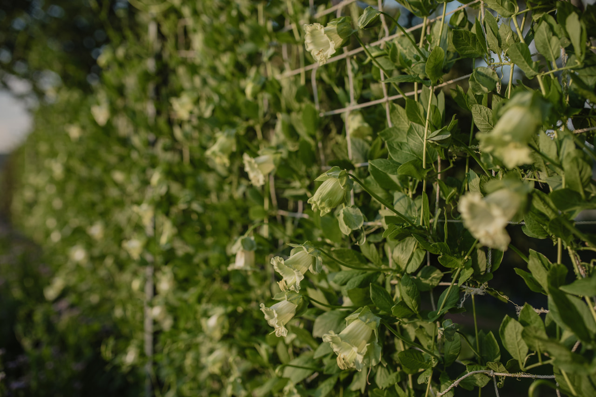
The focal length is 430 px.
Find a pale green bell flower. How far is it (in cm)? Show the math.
Location: (354, 339)
Opposite edges: (339, 366), (370, 310)
Span in pixels = sqrt((370 - 339)^2 + (366 - 310)^2) = 64 px
Real span: about 6.6 cm
Distance from the camera = focal length * real span / span in pixels = 430 * 6.6 / 64 = 44.3 cm
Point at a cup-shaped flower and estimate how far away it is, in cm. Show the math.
Location: (515, 129)
Opposite edges: (497, 158), (538, 93)
Span in pixels = sqrt((538 - 497)^2 + (158 - 93)^2) = 77 px
Real span: about 5.6 cm
Distance from the camera = focal length * real span / span in pixels = 430 * 5.6 / 77 = 31.3 cm
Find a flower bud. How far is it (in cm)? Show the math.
Location: (331, 191)
Opposite edges: (313, 210), (345, 170)
Span in pixels = sqrt((345 - 313)^2 + (210 - 170)^2) = 51 px
Real span: about 5.4 cm
Distance from the camera = focal length * real span / span in pixels = 430 * 5.4 / 51 = 45.5 cm
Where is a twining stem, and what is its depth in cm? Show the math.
Location: (423, 146)
Opposite edges: (420, 223), (445, 3)
Span in pixels = sqrt((445 - 420)^2 + (223 - 3)^2) = 221 px
Real span: about 23.6 cm
Distance from the camera = focal length * real span / span in pixels = 430 * 23.6 / 221 = 45.9 cm
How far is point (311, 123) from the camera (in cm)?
60.6
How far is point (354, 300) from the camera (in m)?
0.516
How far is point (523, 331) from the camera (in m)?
0.409
